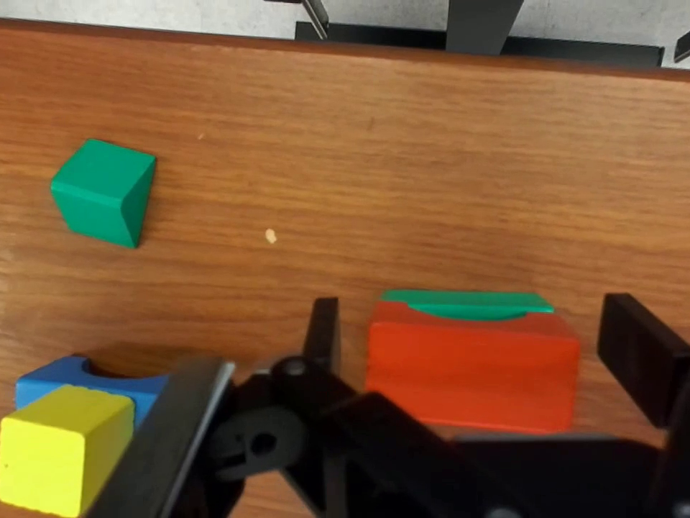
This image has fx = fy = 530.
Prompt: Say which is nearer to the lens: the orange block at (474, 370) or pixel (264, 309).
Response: orange block at (474, 370)

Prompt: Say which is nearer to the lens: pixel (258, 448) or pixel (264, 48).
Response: pixel (258, 448)

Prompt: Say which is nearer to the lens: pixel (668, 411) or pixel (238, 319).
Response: pixel (668, 411)

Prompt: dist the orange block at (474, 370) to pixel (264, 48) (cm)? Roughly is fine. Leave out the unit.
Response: 15

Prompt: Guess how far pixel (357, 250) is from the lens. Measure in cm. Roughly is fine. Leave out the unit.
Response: 22

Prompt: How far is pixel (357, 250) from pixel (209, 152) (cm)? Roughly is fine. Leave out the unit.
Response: 7

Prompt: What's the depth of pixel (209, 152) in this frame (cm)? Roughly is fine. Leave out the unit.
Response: 22

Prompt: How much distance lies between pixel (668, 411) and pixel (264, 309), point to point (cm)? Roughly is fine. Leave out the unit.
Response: 15

